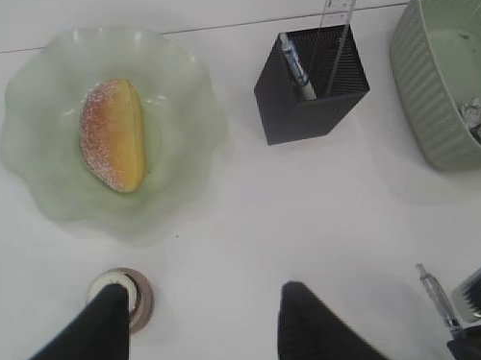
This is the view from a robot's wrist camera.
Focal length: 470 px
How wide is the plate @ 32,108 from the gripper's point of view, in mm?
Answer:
217
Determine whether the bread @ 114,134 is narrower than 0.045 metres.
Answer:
No
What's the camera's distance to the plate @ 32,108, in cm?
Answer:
47.8
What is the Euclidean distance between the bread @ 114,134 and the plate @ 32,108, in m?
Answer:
0.097
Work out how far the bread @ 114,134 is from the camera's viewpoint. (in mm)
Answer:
450
